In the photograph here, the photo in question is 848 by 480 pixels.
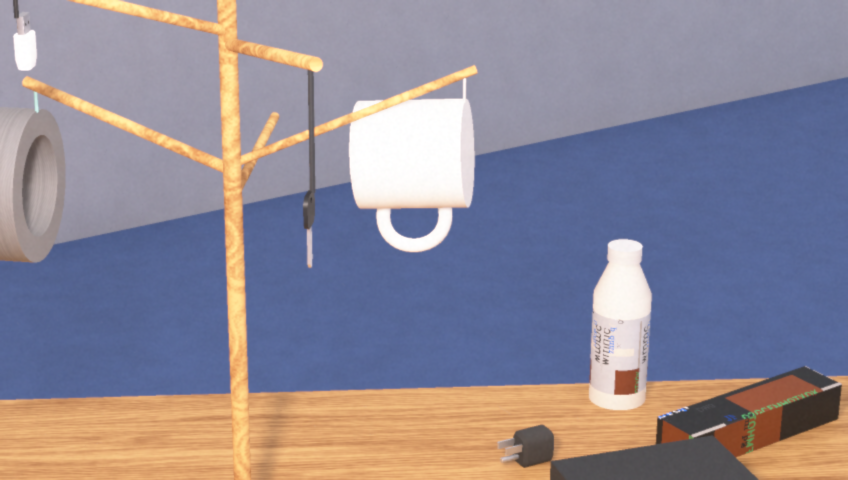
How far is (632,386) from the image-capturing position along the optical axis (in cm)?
156.4

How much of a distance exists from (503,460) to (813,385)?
0.294m

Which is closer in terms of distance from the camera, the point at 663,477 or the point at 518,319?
the point at 663,477

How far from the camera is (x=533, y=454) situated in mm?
1461

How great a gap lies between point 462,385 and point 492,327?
0.836ft

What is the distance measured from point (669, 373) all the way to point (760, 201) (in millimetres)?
952

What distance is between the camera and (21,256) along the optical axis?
1276 mm

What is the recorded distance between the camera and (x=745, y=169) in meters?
4.130

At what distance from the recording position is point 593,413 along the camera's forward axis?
156.4 cm

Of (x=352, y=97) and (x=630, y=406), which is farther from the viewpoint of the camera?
(x=352, y=97)

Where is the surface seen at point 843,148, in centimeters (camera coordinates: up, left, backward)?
(22.5, -103.1, -428.5)

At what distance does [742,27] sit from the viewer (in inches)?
180.64

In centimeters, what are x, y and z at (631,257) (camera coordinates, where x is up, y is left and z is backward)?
(-1.5, -18.2, -152.9)

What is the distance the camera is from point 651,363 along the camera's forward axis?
3.126 m

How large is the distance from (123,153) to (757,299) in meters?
1.344

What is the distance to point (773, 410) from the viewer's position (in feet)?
4.914

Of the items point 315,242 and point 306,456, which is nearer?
point 306,456
